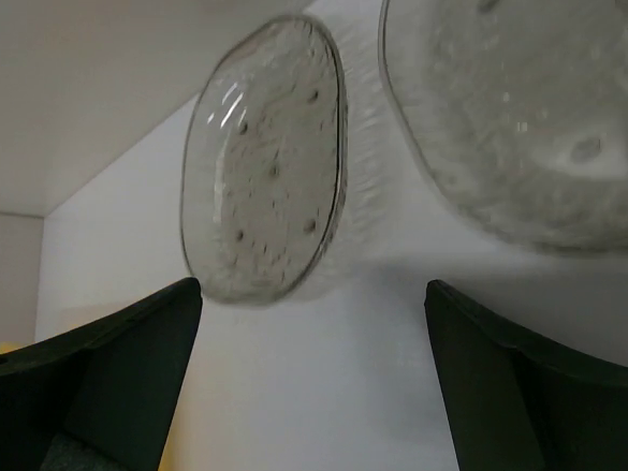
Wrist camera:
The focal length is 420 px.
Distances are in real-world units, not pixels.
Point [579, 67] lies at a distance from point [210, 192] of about 21.5 centimetres.
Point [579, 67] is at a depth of 11.2 centimetres.
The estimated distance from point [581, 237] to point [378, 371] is 8.6 centimetres.
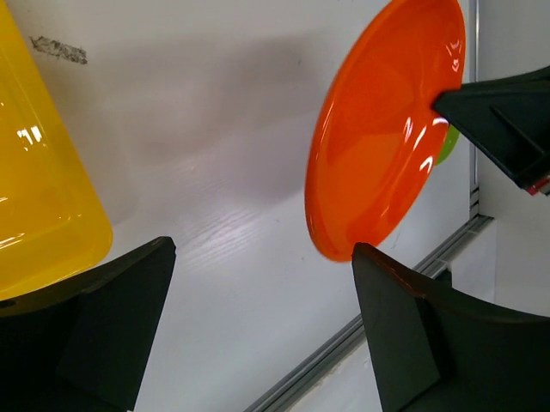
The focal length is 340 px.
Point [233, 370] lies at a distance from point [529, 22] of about 66.1 centimetres.
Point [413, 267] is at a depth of 54.4 centimetres.
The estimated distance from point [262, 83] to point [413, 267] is 39.2 centimetres.
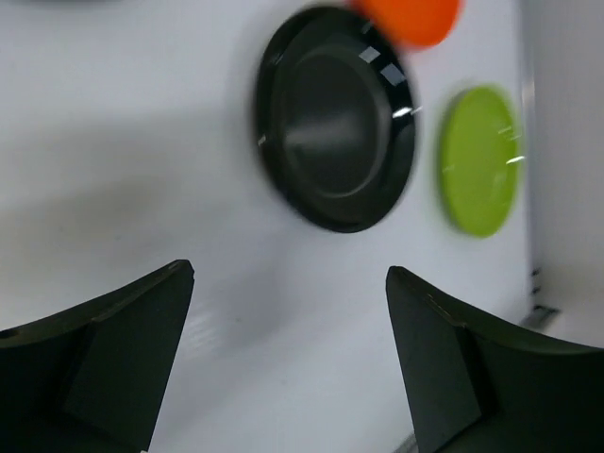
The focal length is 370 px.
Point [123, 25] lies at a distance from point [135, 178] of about 7.1 centimetres.
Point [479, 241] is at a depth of 39.0 centimetres.
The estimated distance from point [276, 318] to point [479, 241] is 25.8 centimetres.
